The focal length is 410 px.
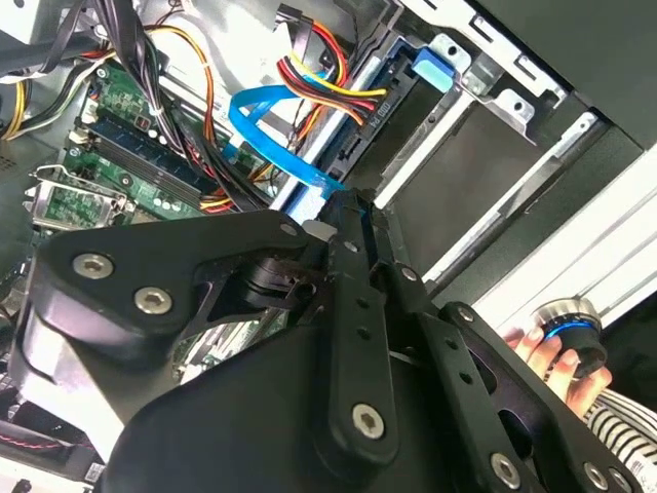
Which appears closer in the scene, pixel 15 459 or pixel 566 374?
pixel 15 459

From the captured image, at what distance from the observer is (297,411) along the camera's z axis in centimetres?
6.8

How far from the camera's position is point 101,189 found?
343 millimetres

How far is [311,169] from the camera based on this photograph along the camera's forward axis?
0.565 feet

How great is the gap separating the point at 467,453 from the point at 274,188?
0.787 feet

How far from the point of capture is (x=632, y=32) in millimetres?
136

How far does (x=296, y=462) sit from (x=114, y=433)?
29 mm

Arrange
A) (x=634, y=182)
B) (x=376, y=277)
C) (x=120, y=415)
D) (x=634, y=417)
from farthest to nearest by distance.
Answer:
(x=634, y=417) → (x=634, y=182) → (x=376, y=277) → (x=120, y=415)

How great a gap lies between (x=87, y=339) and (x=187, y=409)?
0.02m

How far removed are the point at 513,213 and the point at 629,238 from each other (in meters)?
0.29

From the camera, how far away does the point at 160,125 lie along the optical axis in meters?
0.25

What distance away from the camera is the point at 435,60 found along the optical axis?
15.7 centimetres

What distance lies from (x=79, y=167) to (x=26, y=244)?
0.11 metres

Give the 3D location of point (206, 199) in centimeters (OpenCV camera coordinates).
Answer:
(-8.1, -3.0, 27.7)

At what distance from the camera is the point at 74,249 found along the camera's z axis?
71mm

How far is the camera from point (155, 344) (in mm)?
67

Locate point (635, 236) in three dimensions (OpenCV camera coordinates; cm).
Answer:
(29.3, -0.7, 38.1)

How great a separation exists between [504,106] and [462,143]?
0.416ft

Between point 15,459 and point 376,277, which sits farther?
point 15,459

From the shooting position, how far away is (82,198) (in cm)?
35.1

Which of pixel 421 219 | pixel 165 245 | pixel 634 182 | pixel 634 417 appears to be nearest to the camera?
pixel 165 245

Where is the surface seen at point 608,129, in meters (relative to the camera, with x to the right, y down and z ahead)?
(0.108, -0.044, 0.154)

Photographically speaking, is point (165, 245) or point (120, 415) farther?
point (165, 245)
